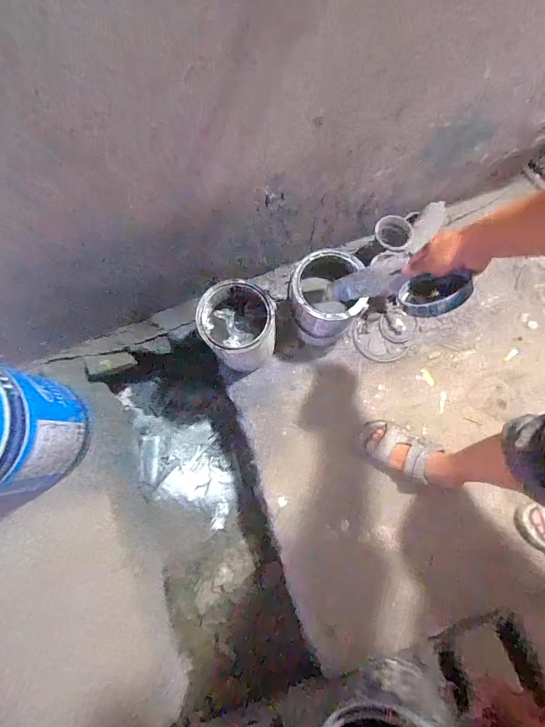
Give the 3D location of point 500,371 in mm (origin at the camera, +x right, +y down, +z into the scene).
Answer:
(598, 21, 920)

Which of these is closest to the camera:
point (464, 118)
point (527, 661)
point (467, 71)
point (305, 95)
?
point (305, 95)

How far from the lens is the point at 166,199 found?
1.916 ft

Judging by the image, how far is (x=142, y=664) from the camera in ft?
3.05

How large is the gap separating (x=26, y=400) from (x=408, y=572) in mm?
932

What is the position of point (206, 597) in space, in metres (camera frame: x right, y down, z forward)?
(-0.188, 0.671, 1.009)

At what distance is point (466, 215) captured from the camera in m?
1.04

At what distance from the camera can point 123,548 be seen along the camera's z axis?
101.6 cm

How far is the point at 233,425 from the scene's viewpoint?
3.638 ft

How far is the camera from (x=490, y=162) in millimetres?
895

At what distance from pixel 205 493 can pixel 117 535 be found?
0.27m

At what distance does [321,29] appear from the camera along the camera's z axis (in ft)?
1.38

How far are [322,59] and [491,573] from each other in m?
1.09

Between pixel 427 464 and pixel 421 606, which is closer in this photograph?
pixel 427 464

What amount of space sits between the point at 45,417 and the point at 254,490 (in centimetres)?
56.6

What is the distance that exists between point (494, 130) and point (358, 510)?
0.92 m

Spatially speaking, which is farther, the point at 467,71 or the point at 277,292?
the point at 277,292

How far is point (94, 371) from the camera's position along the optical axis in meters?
0.98

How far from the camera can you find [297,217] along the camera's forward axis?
782 millimetres

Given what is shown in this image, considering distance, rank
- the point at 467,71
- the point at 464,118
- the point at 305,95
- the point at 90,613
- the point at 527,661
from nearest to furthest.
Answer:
the point at 305,95 < the point at 467,71 < the point at 464,118 < the point at 527,661 < the point at 90,613

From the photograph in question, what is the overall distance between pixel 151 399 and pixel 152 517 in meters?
0.36

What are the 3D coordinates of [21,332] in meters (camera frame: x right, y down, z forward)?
(-0.622, -0.077, 0.871)

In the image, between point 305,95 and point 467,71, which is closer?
point 305,95
